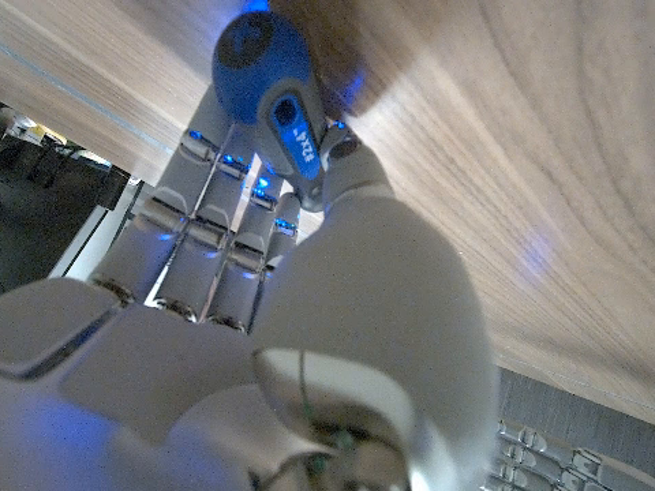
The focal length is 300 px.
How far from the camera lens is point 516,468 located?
1.191ft

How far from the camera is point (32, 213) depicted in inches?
19.81

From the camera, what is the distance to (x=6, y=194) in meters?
0.513

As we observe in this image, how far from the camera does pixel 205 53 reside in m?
0.123

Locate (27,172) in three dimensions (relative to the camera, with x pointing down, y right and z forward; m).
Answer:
(-0.137, -0.605, 0.527)

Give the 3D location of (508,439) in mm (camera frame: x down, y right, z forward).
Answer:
(201, 197, 369)

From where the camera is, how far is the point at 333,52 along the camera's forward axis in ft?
0.330

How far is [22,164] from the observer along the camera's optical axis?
532 mm

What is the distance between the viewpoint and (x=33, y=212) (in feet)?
1.654

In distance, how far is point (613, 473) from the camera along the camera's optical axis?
34.5 centimetres

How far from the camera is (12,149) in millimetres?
542
